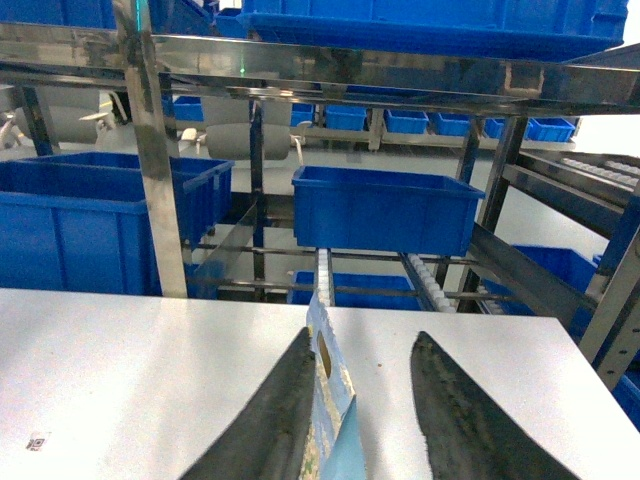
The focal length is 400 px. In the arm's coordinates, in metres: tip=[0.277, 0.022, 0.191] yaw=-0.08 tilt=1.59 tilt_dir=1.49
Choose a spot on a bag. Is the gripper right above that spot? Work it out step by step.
Bag: at (330, 374)
Spot straight below the gripper: below the picture
Offset right in the picture ≈ -0.002 m
Offset up in the picture ≈ 0.148 m
Picture right, in the arm's axes = (cos(yaw), sin(yaw)) = (cos(-0.08), sin(-0.08)) = (0.997, -0.080)
Picture up, in the arm's axes = (-sin(yaw), cos(yaw)) = (0.080, 0.997)
Move = offset right × picture right + offset up × picture up = -0.002 × (0.997, -0.080) + 0.148 × (0.080, 0.997) = (0.010, 0.148) m
Target = tip + move = (0.277, 0.022) + (0.010, 0.148) = (0.287, 0.170) m
Distance to move = √(0.010² + 0.148²) = 0.148 m
Lined up (within 0.02 m)? 0.148 ≥ 0.02, so no
